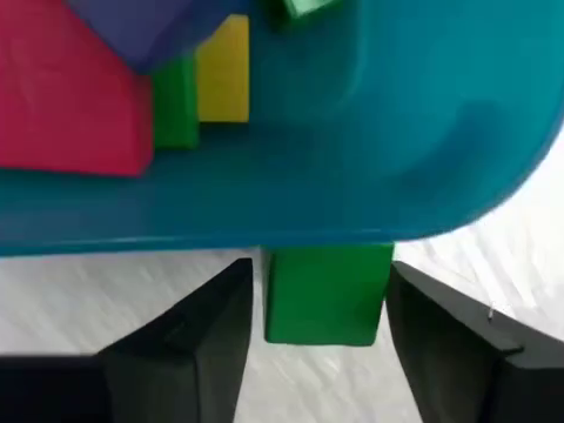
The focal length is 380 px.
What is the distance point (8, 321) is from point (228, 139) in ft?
0.340

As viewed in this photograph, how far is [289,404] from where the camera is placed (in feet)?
0.494

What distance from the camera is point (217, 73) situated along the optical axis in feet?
0.294

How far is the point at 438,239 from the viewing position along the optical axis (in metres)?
0.130

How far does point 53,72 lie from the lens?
0.203 ft

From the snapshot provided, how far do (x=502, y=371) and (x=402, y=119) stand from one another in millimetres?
51

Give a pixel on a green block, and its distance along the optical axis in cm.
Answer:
[329,293], 9.8 cm

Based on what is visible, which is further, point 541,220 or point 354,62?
point 541,220

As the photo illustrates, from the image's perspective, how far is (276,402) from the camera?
0.150 m

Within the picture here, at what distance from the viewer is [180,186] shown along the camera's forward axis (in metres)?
0.066

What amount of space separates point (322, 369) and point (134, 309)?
73mm

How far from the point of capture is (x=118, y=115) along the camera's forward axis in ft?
0.213

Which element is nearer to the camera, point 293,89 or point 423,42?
point 423,42

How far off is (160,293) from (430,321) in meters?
0.087

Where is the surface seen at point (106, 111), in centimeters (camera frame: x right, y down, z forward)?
(-3.0, -1.7, 6.5)

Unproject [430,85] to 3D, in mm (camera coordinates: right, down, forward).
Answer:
(28, -24, 73)

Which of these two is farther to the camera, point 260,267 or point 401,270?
point 260,267

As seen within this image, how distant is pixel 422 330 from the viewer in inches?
3.46
